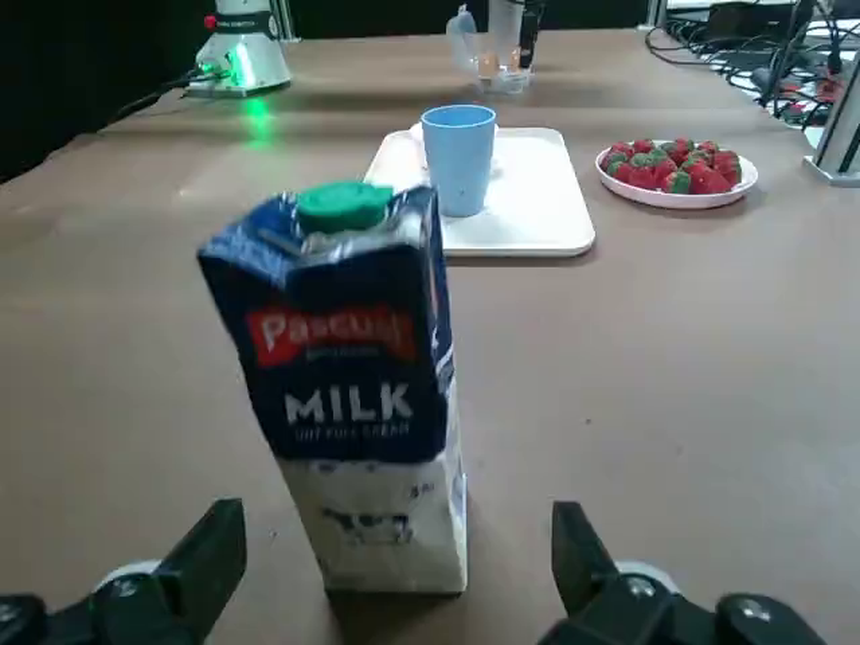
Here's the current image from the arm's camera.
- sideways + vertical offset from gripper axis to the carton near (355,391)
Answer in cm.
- left: 1.7 centimetres / up: 3.0 centimetres
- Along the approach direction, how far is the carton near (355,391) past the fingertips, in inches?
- 0.8 inches
